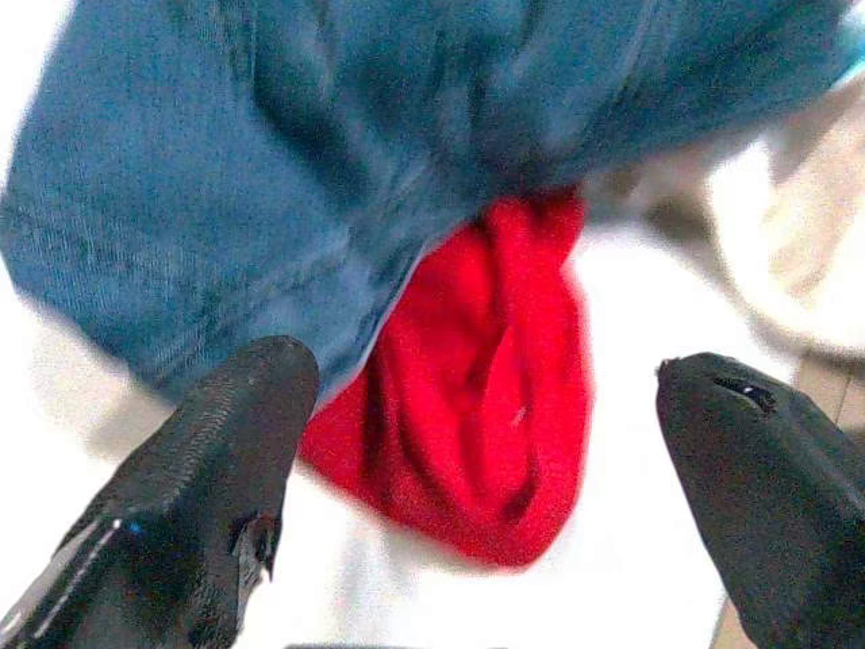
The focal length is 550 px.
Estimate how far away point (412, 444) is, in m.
0.204
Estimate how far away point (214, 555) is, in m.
0.065
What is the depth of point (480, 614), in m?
0.193
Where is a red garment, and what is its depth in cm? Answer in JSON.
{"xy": [488, 391], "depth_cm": 21.9}
